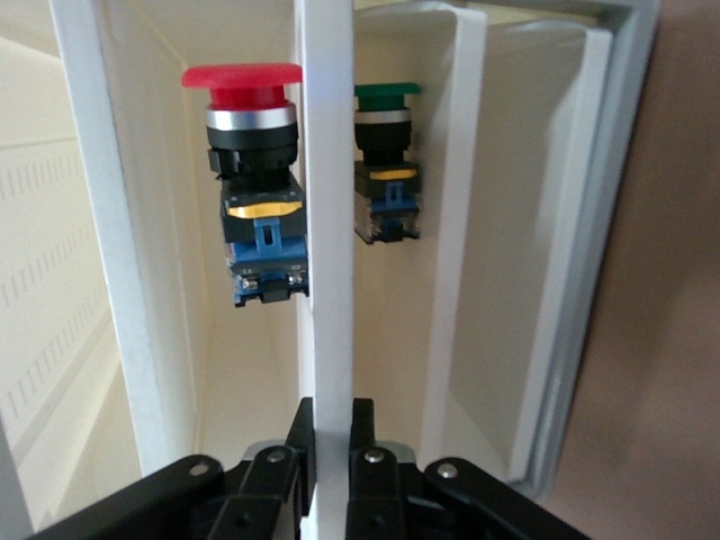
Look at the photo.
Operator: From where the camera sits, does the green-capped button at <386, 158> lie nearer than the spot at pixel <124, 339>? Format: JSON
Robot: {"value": false}
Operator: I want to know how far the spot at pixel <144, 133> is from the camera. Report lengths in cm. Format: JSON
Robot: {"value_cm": 18.6}
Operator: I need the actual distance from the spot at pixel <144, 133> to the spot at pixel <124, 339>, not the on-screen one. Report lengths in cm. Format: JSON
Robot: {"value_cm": 8.8}
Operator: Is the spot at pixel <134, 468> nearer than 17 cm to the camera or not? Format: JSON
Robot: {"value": false}
